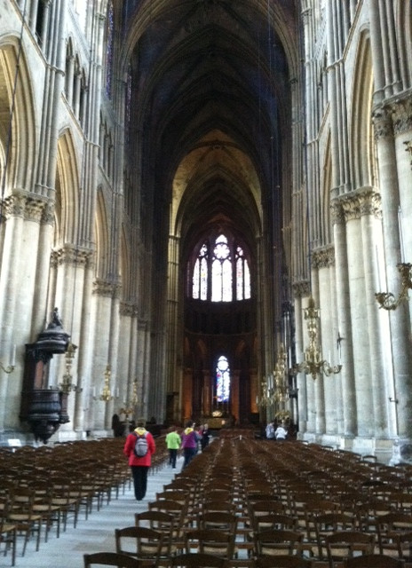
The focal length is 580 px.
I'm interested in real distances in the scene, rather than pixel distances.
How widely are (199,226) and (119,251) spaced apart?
40.7 m

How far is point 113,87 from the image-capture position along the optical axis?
35844 mm

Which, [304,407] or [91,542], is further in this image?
[304,407]

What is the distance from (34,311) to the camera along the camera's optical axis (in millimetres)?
20969

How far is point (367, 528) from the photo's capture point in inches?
275

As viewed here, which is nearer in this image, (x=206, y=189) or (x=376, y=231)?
(x=376, y=231)

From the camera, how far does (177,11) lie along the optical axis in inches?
1650

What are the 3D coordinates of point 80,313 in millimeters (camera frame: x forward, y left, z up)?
(27750, 5984, -1417)

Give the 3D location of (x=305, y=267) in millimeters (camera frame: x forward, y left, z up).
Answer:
(34188, -5810, 964)

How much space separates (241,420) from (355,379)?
53.0 m

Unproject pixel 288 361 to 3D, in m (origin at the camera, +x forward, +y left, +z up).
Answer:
(42.69, -6.02, -5.69)

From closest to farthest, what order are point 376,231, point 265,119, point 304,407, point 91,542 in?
point 91,542 < point 376,231 < point 304,407 < point 265,119

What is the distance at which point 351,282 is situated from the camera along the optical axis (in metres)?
20.2

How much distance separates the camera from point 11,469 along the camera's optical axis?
9.67m

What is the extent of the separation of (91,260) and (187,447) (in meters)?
11.8

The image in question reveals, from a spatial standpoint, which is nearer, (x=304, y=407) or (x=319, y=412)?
(x=319, y=412)

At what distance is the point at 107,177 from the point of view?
34469 mm

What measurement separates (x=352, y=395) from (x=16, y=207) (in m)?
13.5

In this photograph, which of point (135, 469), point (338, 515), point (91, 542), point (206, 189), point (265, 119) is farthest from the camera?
point (206, 189)

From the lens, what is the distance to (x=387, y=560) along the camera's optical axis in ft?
12.6

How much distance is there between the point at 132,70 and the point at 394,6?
29855 mm

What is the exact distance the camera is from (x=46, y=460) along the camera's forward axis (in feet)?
41.3

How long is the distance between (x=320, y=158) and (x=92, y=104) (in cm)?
1184
